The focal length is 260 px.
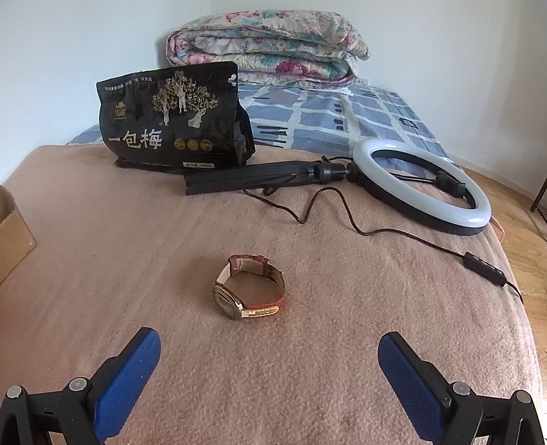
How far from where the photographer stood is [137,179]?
1.149ft

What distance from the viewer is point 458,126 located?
1.18 m

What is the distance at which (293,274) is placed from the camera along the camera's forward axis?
23.3cm

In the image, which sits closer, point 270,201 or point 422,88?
point 270,201

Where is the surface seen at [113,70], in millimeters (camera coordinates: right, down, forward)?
(-519, -523, 648)

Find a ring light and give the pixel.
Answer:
(421, 185)

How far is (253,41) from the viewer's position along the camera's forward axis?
31.56 inches

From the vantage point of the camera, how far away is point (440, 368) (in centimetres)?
16.0

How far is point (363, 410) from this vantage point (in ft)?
0.46

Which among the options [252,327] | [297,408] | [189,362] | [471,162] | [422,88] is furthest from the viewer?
[471,162]

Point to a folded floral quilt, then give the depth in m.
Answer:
(269,46), 0.802 m

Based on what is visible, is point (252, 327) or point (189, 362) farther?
point (252, 327)

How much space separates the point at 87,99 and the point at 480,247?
0.98 m

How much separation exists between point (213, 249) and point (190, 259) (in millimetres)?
25

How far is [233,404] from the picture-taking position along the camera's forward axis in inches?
5.64

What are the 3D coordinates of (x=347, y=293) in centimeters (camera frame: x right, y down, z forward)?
(6.6, 6.1, 22.0)

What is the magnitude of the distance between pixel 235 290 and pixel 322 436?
0.449ft

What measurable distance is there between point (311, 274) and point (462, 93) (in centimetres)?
151.7

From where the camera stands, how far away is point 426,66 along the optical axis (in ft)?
3.40
